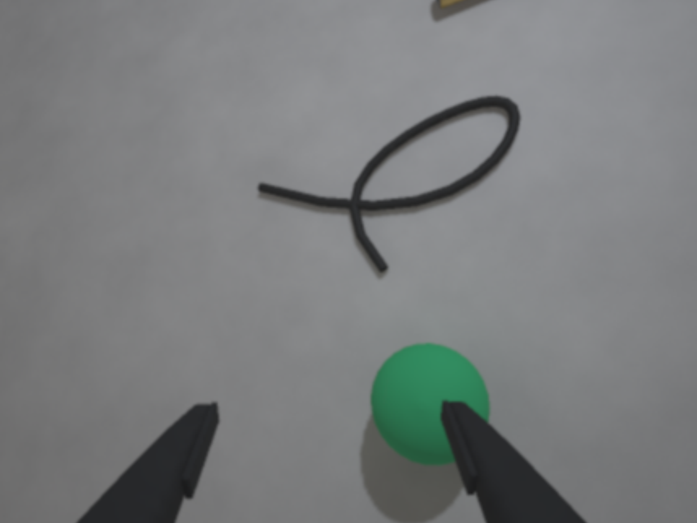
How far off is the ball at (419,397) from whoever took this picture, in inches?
6.2 in, roughly.
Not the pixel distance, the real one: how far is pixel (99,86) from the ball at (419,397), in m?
Close to 0.321 m.
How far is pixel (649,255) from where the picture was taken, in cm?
19.2 cm from the camera.
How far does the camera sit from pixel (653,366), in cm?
About 18.1 cm from the camera.
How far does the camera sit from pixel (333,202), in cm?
23.4 cm or so.
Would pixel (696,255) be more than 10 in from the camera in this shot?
Nope
